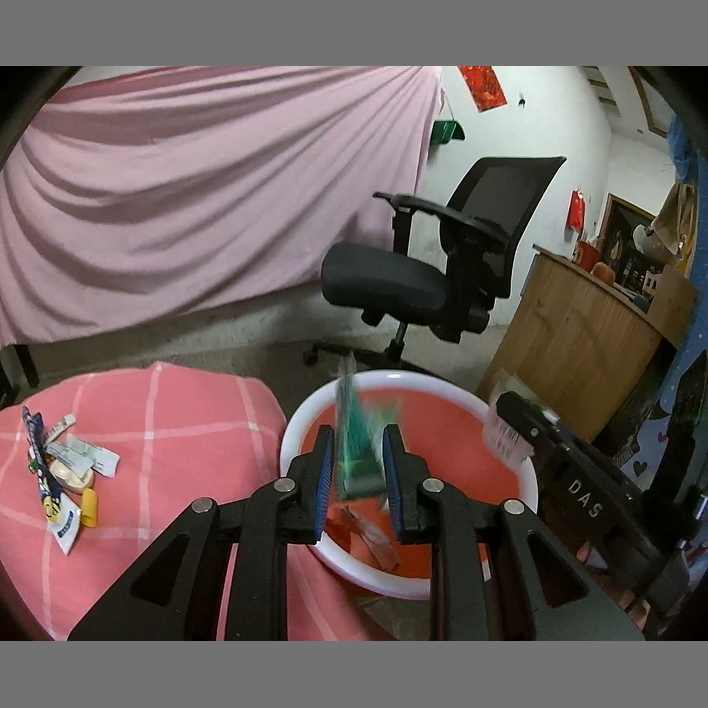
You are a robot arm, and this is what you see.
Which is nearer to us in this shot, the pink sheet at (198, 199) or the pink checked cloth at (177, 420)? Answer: The pink checked cloth.
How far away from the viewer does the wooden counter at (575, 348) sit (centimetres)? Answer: 50.2 cm.
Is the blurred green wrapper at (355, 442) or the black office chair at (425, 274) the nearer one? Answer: The blurred green wrapper.
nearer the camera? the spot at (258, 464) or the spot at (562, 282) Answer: The spot at (258, 464).
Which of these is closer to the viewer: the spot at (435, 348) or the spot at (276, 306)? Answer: The spot at (276, 306).
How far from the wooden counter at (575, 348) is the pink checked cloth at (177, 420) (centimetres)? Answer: 77.2 cm.
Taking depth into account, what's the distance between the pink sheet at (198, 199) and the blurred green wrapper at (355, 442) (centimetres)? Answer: 91.6 cm.
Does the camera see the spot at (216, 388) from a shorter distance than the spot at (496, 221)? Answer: Yes.
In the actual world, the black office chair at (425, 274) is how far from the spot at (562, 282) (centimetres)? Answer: 39.5 cm.
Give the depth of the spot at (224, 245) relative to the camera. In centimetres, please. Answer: 77.9 cm.
